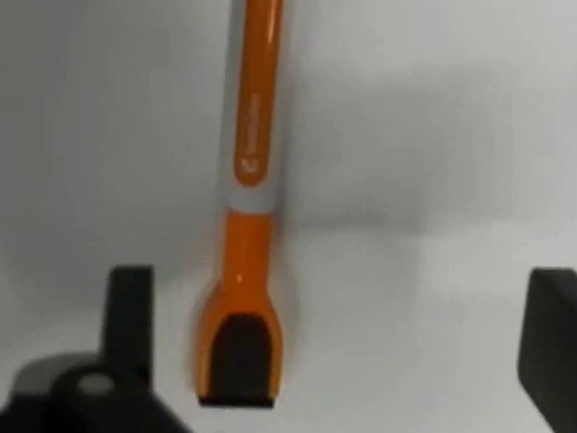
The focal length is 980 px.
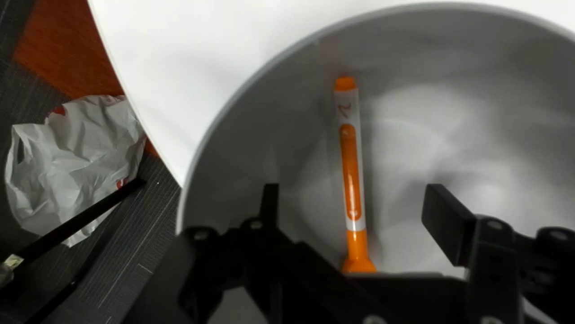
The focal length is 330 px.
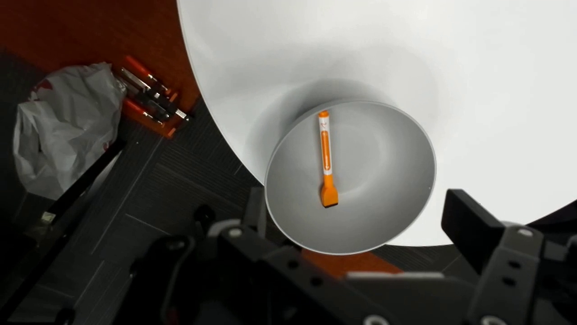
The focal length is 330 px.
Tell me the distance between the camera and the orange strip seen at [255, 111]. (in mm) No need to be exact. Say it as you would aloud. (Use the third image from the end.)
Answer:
One hundred ninety-seven millimetres.
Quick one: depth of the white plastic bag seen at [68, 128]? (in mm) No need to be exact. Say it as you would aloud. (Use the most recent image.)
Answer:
Eight hundred seventeen millimetres.
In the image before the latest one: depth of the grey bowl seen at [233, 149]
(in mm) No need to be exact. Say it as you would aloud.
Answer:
One hundred twenty-one millimetres.
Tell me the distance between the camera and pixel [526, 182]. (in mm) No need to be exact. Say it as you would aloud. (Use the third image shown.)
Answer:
Four hundred thirty-nine millimetres.
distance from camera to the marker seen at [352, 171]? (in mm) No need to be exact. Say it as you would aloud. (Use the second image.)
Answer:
One hundred fifty-seven millimetres.
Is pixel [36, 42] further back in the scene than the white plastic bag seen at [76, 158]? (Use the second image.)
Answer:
Yes.
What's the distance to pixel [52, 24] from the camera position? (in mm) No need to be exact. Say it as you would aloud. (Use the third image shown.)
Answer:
Nine hundred thirty-seven millimetres.
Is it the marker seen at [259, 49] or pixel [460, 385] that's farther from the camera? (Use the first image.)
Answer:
Pixel [460, 385].
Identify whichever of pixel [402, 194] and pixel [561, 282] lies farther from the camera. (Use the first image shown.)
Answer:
Pixel [402, 194].
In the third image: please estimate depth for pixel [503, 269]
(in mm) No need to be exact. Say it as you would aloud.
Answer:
Ninety millimetres.
